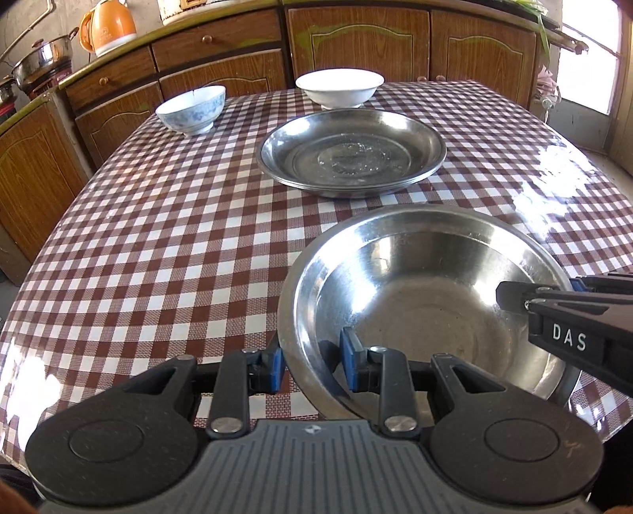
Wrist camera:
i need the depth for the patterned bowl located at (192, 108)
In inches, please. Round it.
Roughly 15 inches

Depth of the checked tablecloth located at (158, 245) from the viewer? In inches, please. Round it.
Roughly 11 inches

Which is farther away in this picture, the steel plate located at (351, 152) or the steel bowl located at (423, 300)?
The steel plate

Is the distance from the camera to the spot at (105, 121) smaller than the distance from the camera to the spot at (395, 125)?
No

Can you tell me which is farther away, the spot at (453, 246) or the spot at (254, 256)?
The spot at (254, 256)

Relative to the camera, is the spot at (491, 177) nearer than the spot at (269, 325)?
No

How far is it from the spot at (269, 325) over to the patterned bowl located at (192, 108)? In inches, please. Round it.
Roughly 15 inches

